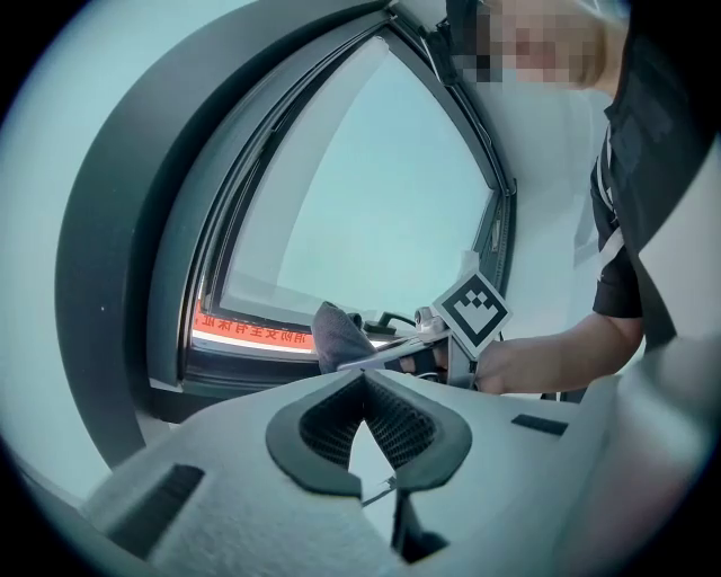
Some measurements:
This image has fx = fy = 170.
Prompt: Guess how far the cloth near (335, 337) is from the lens.
Response: 195 millimeters

Prompt: Tell me the distance from the viewpoint to the spot at pixel (436, 151).
Response: 418 millimeters

Prompt: Pick the farther one: the spot at pixel (310, 399) or the spot at pixel (501, 269).
Response: the spot at pixel (501, 269)

Prompt: Compute the depth of the spot at pixel (379, 434) in camera coordinates.
Response: 86 millimeters

Prompt: Is the spot at pixel (515, 236) or the spot at pixel (256, 168) the nearer one?
Response: the spot at pixel (256, 168)

Prompt: dist the cloth near (335, 337) to the spot at pixel (310, 399)?
Response: 126 millimeters

